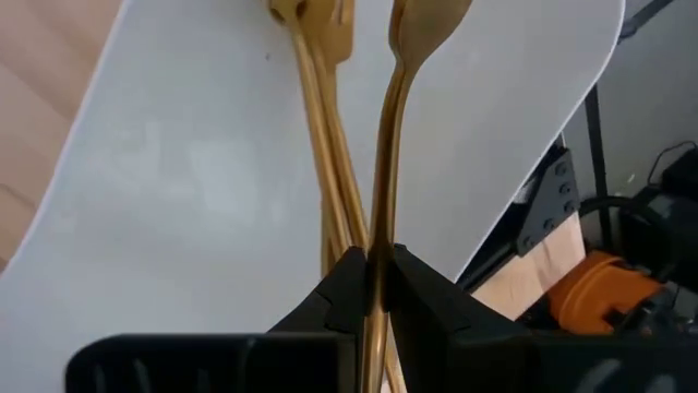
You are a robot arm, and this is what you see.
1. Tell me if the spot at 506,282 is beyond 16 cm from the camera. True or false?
true
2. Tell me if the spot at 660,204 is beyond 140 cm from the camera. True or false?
true
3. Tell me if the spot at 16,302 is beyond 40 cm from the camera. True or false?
false
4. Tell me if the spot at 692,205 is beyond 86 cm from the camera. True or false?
true
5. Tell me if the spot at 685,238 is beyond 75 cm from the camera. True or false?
true
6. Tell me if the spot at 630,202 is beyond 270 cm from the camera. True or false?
false
